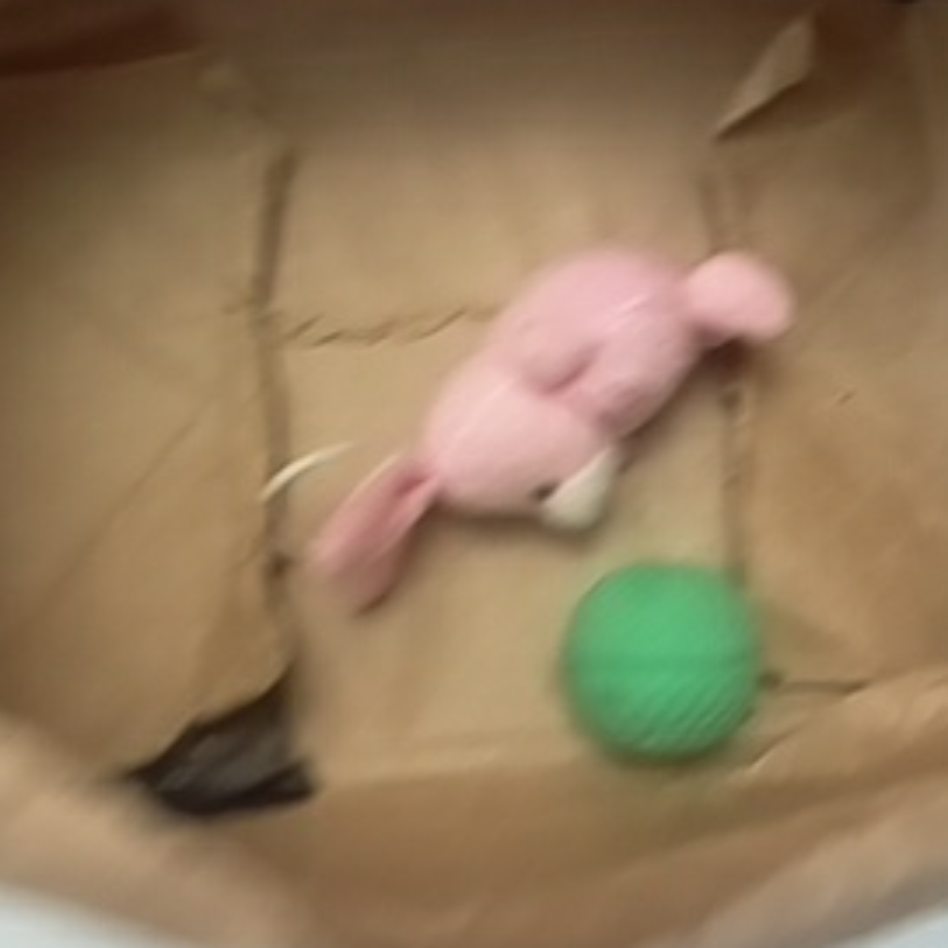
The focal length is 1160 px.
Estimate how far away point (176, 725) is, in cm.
24.5
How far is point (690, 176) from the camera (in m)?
0.258
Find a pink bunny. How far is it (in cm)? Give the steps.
Pixel: (603, 334)
Endpoints: (475, 352), (611, 483)
Size in the image = sqrt((611 - 475)^2 + (483 - 352)^2) = 189 px
Actual size ≈ 3.8 cm
Depth = focal length * actual size / size in the image = 1160 * 3.8 / 189 = 23.3 cm
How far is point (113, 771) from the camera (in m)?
0.244
